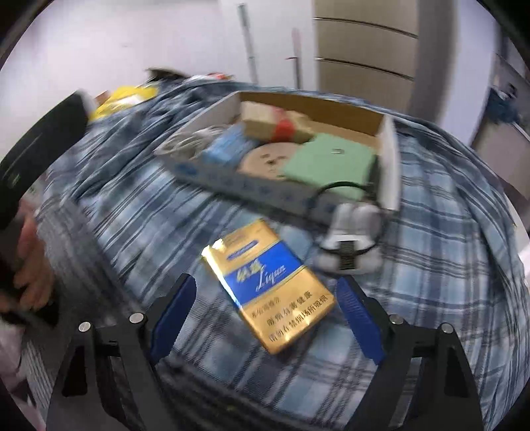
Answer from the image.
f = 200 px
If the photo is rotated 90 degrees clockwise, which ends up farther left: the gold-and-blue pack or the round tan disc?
The gold-and-blue pack.
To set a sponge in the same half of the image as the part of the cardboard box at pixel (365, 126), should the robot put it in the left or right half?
Right.
